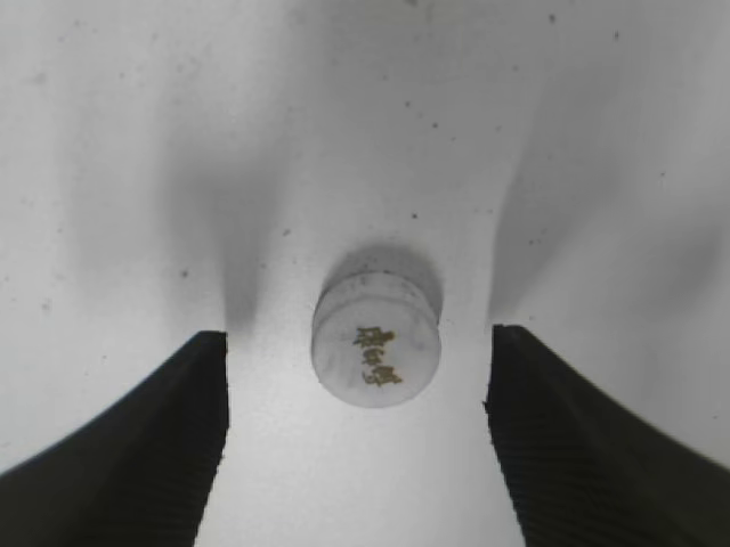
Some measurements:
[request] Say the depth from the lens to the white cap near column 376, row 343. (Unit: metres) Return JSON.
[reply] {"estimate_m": 0.119}
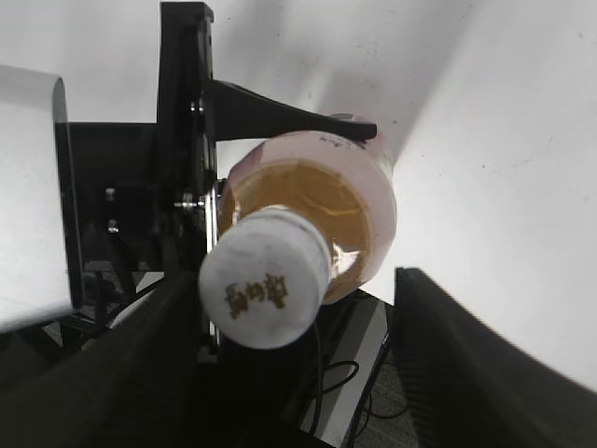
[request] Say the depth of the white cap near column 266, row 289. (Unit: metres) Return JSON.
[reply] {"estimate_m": 0.103}
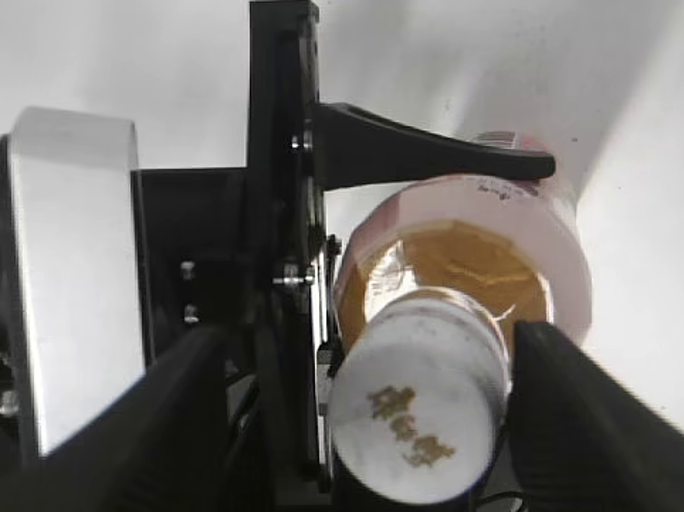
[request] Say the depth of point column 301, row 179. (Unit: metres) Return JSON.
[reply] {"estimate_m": 0.206}
